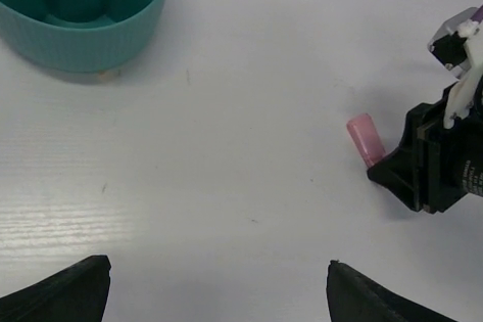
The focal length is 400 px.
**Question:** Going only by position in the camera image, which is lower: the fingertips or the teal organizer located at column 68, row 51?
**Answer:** the fingertips

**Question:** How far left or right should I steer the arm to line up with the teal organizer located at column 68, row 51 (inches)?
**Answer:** 4.6 in to the left

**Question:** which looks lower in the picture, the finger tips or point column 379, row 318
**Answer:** point column 379, row 318

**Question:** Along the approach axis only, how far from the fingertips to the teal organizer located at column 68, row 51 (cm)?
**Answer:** around 20.2 cm

